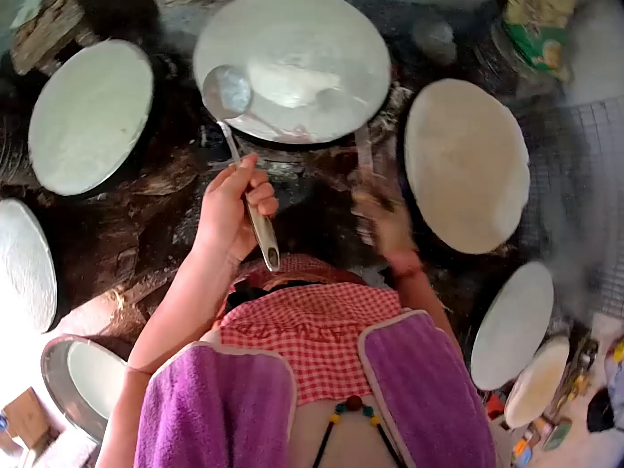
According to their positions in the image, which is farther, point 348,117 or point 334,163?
point 334,163

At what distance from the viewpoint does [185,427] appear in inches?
5.29

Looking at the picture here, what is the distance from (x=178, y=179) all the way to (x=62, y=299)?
509 millimetres

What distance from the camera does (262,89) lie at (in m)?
0.437

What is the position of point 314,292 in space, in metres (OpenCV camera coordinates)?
(0.005, 0.079, 0.370)

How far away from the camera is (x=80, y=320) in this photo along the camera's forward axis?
4.003 feet

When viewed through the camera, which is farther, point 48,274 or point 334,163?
point 334,163

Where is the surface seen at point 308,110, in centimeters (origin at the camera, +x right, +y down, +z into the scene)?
(0.1, -21.8, 45.4)

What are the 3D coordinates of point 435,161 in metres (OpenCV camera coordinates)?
(0.251, -0.140, 0.500)

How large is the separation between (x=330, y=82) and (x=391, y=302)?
0.382 metres

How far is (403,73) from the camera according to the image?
122.9 cm

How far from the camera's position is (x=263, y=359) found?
0.213 metres

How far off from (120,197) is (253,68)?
736mm

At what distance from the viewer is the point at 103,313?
121.7cm

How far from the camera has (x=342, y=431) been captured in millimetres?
172

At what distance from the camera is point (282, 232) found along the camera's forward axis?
48.52 inches

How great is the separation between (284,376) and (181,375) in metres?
0.082

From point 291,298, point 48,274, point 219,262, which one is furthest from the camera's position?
point 48,274

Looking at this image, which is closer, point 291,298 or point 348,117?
point 291,298

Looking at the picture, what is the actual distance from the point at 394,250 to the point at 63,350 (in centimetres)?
113.0

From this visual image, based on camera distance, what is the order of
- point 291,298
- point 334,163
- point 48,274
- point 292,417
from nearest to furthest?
point 292,417, point 291,298, point 48,274, point 334,163

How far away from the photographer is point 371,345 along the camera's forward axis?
25.4 centimetres

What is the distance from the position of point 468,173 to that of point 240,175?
46.7 cm
